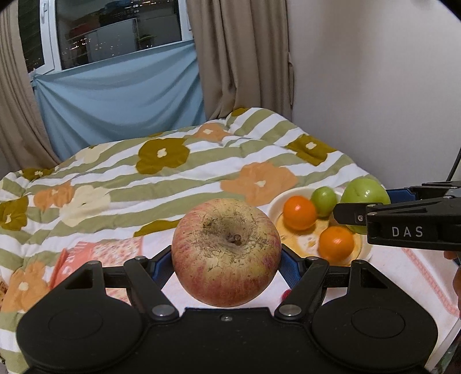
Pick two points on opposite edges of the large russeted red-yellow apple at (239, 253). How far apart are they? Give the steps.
Physical span ≈ 6.3 cm
Opposite edges: (171, 253), (281, 253)
Span in pixels = 281 - 171 = 110 px
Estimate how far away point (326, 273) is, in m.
0.09
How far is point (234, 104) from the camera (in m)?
1.22
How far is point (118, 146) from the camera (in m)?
1.01
